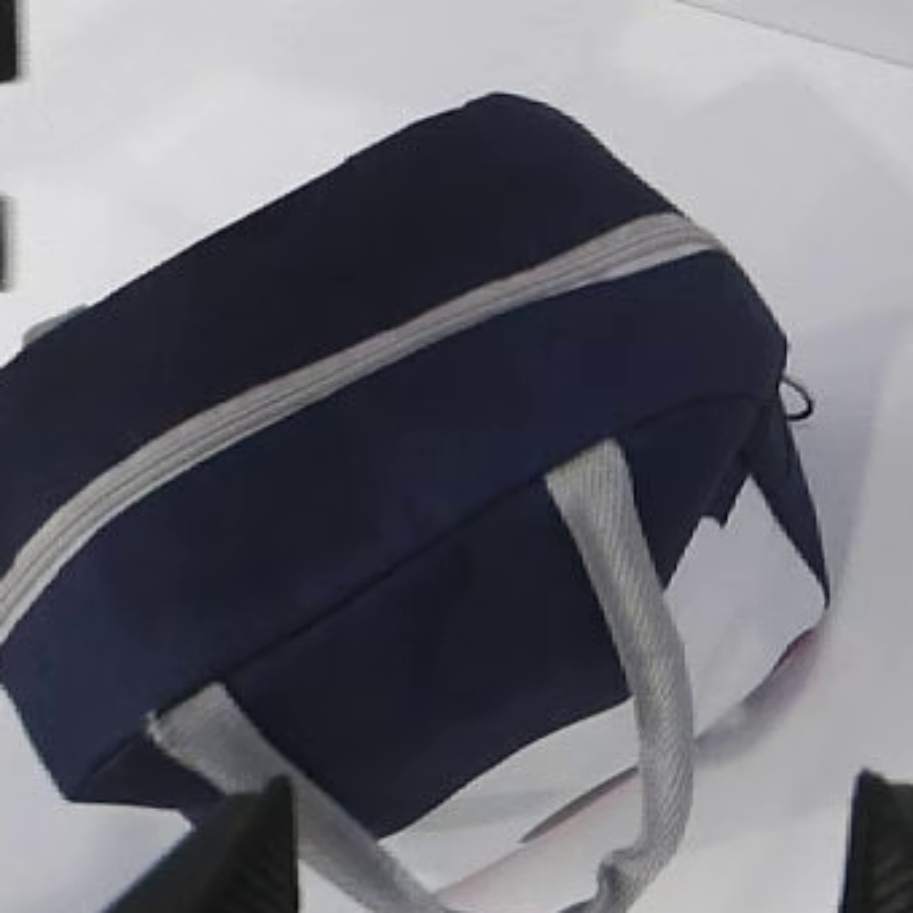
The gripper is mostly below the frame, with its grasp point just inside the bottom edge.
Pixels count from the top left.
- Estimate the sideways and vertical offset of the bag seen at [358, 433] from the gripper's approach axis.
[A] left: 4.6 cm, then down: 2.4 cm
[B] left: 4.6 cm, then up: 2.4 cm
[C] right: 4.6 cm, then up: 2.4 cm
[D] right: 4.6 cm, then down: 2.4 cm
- A
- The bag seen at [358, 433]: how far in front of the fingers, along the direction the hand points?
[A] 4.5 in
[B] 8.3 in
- B
